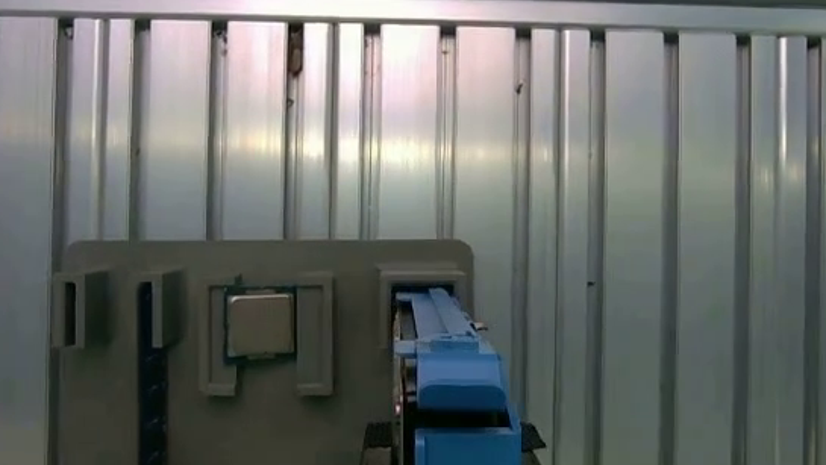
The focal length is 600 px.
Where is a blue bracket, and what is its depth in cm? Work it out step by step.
Location: (467, 458)
Endpoints: (415, 432), (517, 423)
Size in pixels = √((517 - 415)² + (432 - 423)²) = 102 px
Real size ≈ 2.1 cm
Depth = focal length × real size / size in pixels = 600 × 2.1 / 102 = 12.4 cm
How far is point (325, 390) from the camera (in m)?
0.29
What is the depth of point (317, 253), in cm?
30.4
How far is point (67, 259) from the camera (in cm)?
29.9
